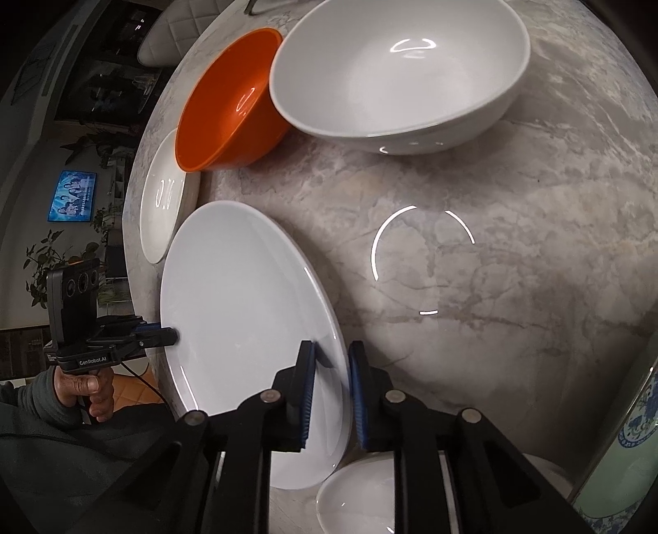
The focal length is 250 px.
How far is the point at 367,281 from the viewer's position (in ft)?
0.410

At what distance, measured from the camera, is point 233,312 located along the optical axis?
0.576ft

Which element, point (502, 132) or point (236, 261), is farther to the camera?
point (236, 261)

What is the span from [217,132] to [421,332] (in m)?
0.204

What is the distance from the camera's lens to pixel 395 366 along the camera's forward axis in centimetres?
11.9

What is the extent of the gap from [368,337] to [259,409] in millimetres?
70

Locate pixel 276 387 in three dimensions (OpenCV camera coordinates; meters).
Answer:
(-0.020, 0.039, 0.087)

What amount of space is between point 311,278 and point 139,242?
402mm

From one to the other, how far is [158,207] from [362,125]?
0.935 ft

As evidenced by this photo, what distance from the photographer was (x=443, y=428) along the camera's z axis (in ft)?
0.218

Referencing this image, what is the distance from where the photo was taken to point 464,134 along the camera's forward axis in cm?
6.3

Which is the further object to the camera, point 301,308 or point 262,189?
point 262,189

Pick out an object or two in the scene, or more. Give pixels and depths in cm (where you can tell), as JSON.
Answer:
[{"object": "green patterned bowl", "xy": [629, 451]}, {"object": "orange bowl", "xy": [230, 107], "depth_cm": 15.7}, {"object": "white bowl", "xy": [399, 69]}]

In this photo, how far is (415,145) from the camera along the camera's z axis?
0.070 meters

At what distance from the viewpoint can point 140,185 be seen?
0.356m

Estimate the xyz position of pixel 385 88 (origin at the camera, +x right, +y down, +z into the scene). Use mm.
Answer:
(29, -102, 99)

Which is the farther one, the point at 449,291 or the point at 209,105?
the point at 209,105

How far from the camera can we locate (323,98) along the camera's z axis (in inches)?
3.88
